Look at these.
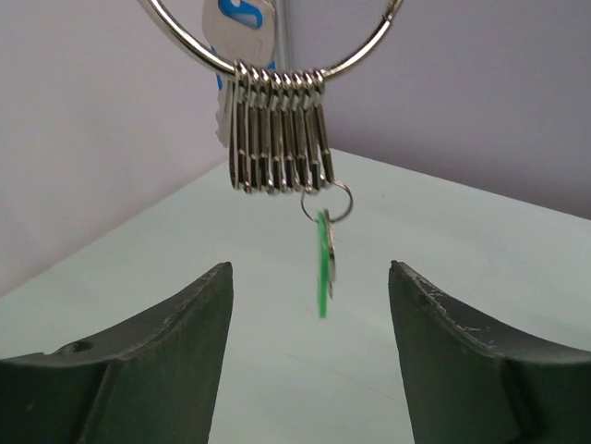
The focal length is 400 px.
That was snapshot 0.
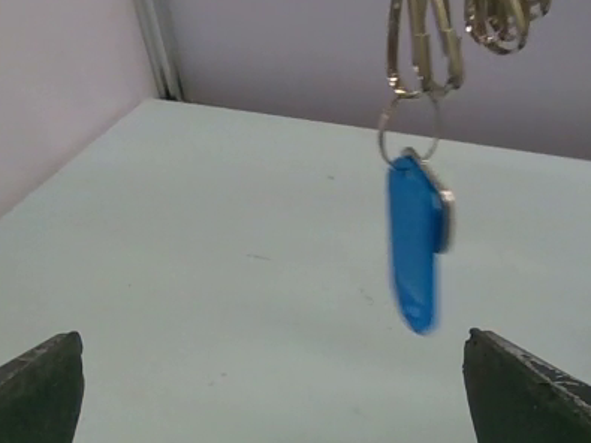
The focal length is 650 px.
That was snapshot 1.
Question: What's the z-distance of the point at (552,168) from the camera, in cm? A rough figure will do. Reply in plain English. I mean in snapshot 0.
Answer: It's about 64 centimeters away.

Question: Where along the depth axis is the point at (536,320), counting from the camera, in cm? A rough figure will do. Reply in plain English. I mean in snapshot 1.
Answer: Its depth is about 51 centimeters.

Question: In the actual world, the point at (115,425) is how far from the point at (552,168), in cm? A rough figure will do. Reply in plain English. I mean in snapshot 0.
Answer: Just about 74 centimeters.

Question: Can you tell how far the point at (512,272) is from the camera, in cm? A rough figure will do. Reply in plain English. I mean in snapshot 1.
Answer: Roughly 56 centimeters from the viewpoint.

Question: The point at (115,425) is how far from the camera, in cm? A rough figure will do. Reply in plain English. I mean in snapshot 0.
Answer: The point at (115,425) sits about 6 centimeters away.

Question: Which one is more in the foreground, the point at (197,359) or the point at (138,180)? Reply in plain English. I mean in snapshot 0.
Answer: The point at (197,359) is the nearer one.

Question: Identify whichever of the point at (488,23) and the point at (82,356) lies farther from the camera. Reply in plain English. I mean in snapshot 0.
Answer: The point at (488,23) sits farther back.

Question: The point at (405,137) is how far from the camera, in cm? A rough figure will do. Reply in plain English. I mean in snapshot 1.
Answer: About 75 centimeters from the camera.

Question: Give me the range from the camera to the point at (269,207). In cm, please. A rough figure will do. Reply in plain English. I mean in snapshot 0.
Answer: It's 67 centimeters away.

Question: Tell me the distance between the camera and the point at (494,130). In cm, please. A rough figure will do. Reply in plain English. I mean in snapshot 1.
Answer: About 76 centimeters.

